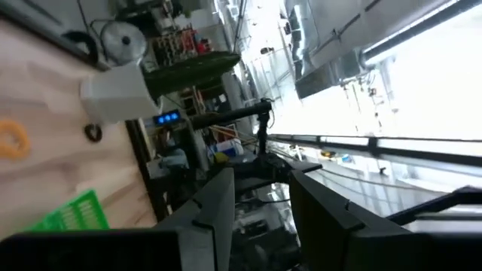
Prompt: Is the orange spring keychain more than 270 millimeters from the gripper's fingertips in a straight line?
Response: Yes

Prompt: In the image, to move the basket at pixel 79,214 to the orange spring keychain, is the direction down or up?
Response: up

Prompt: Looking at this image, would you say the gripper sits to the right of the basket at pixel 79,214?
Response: Yes

